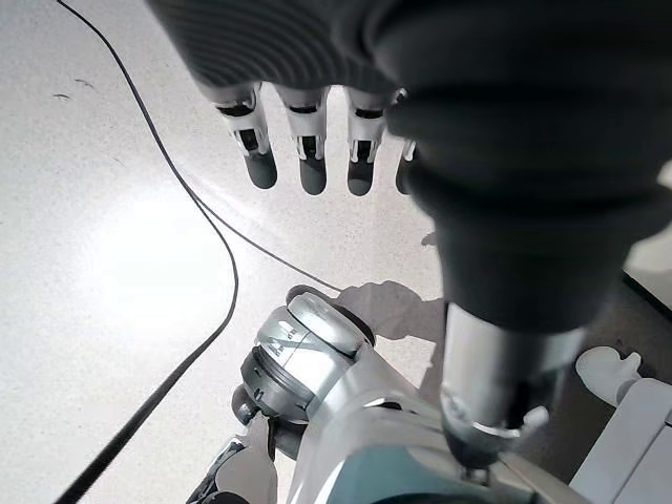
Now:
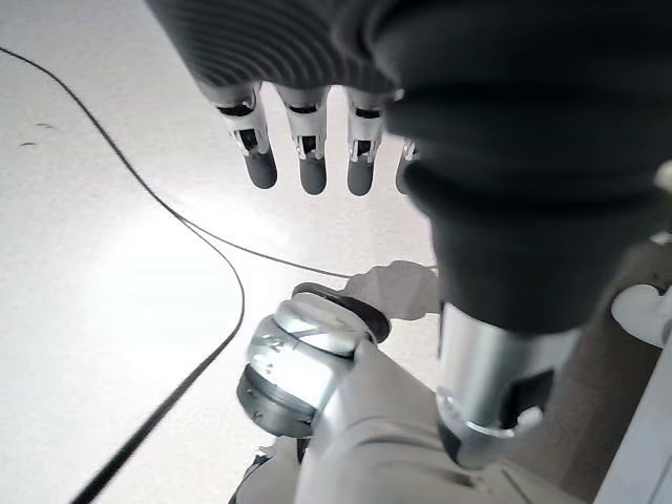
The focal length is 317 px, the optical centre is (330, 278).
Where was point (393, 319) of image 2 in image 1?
[378, 336]
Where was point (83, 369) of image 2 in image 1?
[64, 325]
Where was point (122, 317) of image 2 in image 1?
[116, 282]
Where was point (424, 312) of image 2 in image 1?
[406, 334]
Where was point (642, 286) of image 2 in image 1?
[606, 348]
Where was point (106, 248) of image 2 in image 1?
[116, 212]
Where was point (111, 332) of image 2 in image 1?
[102, 294]
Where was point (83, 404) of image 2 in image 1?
[56, 361]
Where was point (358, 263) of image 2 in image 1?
[352, 274]
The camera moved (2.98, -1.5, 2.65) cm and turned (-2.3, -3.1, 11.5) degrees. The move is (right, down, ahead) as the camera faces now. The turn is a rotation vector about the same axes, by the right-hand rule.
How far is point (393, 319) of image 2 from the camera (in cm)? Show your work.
In image 1: (378, 336)
Lens distortion: small
Corrected for the turn = (378, 336) rotated by (2.3, 3.1, -11.5) degrees = (405, 311)
Disparity in x = 405 - 393 = 12 px
Pixels from centre = 405 - 330 = 75 px
Depth = (focal length * move right - pixels from centre * move ahead) / disparity = (317 * 2.98 - 75 * 2.65) / 12 = (944.66 - 198.75) / 12 = 745.91 / 12 = 62.2 cm
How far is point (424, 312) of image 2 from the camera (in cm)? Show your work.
In image 1: (406, 334)
Lens distortion: small
Corrected for the turn = (406, 334) rotated by (2.3, 3.1, -11.5) degrees = (432, 304)
Disparity in x = 432 - 424 = 8 px, too small to triangulate
Estimated depth ~ 61.7 cm
